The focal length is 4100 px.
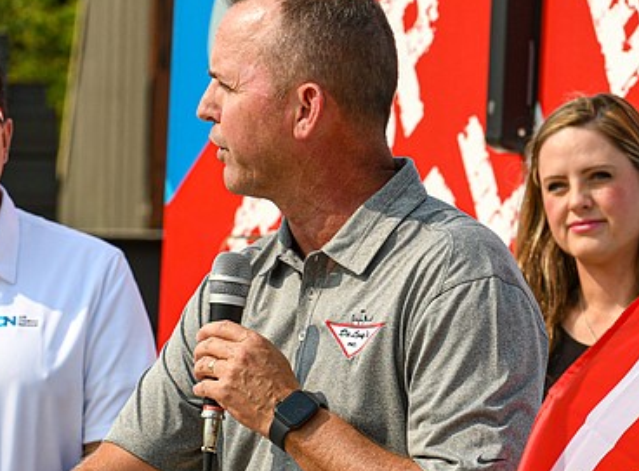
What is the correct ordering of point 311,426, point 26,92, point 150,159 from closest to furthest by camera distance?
point 311,426 < point 26,92 < point 150,159

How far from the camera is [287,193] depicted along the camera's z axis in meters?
5.76

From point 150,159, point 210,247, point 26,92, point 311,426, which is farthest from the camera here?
point 150,159

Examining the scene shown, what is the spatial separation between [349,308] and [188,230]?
5.78 metres

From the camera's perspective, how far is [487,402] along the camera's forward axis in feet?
17.5

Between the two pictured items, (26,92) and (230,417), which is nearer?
(230,417)

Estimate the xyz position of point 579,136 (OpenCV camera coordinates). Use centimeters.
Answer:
(47, -18, 745)

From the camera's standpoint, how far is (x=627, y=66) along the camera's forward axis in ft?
27.0

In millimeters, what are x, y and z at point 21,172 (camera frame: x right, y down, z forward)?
(-1375, -288, 18961)

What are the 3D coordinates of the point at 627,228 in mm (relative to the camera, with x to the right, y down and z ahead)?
(559, -13, 7430)

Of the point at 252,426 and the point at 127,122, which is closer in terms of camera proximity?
the point at 252,426

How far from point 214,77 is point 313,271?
0.31m

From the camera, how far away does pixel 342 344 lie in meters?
5.57

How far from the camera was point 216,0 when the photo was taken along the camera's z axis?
36.3 ft

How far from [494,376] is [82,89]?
2436cm

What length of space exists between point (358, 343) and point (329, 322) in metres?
0.11

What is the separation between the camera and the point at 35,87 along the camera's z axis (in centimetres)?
2151

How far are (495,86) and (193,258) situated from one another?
263cm

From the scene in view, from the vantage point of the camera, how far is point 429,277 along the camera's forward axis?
18.0ft

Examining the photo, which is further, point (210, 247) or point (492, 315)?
point (210, 247)

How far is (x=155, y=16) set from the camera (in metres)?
26.9

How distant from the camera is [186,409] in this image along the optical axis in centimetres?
612

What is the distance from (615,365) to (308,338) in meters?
0.43
